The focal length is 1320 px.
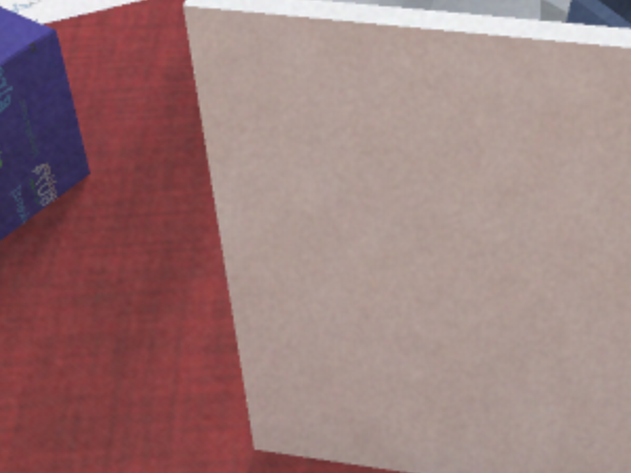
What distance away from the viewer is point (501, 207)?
0.336m

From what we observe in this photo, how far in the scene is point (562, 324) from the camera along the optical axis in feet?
1.180

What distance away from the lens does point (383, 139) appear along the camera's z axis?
331 millimetres

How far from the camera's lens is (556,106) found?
31.0cm

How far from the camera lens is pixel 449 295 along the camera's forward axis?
0.363m
